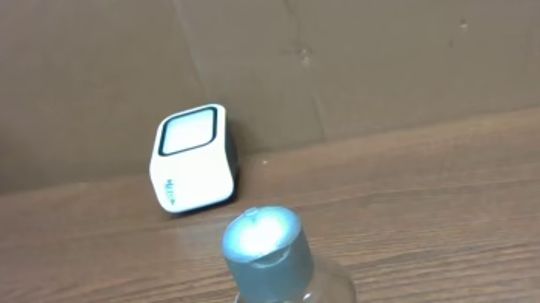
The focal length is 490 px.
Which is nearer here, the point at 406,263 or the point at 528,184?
the point at 406,263

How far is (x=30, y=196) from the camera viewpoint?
0.810m

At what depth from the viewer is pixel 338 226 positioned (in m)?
0.460

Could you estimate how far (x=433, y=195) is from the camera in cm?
45.6

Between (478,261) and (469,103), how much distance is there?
26.9cm

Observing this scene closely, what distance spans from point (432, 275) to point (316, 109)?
319mm

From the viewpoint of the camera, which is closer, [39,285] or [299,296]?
[299,296]

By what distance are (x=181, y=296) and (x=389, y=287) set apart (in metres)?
0.187

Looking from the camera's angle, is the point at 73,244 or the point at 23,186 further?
the point at 23,186

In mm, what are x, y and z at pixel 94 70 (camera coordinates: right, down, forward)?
(-241, -113, 710)

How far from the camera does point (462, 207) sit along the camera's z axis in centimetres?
42.4

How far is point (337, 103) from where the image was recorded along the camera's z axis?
62.3 centimetres

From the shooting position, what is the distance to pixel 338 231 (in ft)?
1.484

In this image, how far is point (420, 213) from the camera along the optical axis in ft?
1.427

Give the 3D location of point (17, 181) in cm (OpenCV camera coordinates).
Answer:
(-41.9, 5.1, 86.1)

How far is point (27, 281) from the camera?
1.822 ft

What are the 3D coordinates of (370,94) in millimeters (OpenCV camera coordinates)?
(127, -71, 604)

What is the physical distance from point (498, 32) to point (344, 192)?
0.818 ft

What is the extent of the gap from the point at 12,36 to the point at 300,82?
41.7 centimetres

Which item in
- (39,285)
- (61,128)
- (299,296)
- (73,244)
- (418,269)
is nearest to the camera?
(299,296)

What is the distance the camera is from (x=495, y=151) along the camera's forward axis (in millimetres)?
491

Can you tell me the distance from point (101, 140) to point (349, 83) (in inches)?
15.39

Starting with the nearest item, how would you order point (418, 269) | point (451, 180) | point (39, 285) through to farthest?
1. point (418, 269)
2. point (451, 180)
3. point (39, 285)
